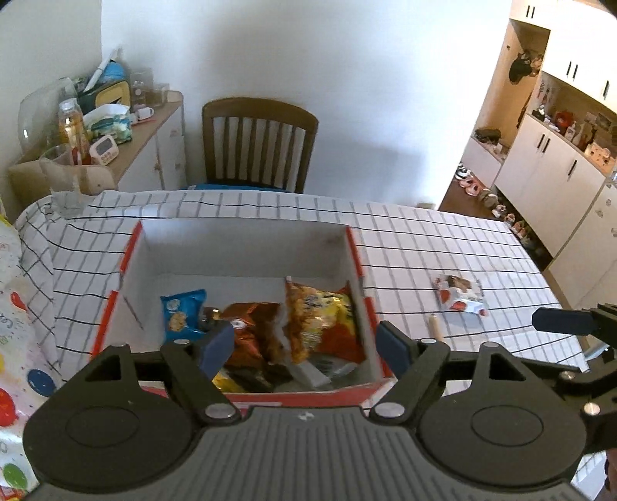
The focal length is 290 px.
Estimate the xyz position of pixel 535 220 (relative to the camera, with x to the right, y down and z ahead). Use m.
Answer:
(1.869, -0.300, 1.778)

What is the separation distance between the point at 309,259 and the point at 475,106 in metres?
1.183

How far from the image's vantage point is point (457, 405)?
5.4 centimetres

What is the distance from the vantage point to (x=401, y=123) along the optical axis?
107.0 centimetres

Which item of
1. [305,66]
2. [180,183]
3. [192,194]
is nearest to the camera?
[192,194]

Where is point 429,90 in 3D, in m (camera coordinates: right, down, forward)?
(0.506, -0.680, 0.955)

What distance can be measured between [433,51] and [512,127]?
7.085 feet

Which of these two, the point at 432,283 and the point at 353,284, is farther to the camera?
the point at 432,283

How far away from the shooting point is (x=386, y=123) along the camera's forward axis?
1.070 metres

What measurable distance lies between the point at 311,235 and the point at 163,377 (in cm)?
30.0

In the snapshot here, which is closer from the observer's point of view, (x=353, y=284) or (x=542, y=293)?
(x=353, y=284)

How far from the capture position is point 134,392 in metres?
0.058

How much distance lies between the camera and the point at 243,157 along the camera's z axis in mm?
1097

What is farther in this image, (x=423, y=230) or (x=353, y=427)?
(x=423, y=230)

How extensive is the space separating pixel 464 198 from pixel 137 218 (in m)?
2.573

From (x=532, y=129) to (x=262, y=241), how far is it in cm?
254.0

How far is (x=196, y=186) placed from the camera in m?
1.075

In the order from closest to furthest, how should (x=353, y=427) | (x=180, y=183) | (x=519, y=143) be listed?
(x=353, y=427) < (x=180, y=183) < (x=519, y=143)

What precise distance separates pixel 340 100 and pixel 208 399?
114.0cm

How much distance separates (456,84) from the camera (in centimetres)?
92.9

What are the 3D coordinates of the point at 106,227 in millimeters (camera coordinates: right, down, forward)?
(-362, -53, 435)

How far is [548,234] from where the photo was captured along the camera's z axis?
164.0cm

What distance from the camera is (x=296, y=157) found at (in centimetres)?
105.6
